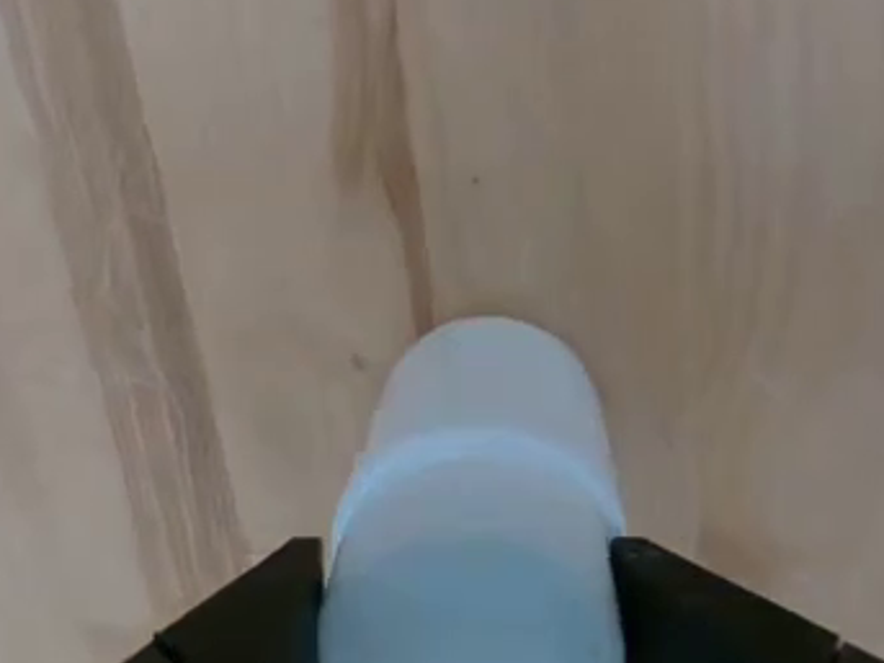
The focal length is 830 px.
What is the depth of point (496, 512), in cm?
9.0
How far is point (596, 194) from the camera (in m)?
0.13
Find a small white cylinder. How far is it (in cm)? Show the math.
Location: (472, 651)
Edge pixels: (333, 546), (606, 546)
Apparent span = 606 - 333 = 273 px
Real span ≈ 3.0 cm
Depth = focal length * real span / apparent span = 830 * 3.0 / 273 = 9.1 cm
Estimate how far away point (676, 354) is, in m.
0.14
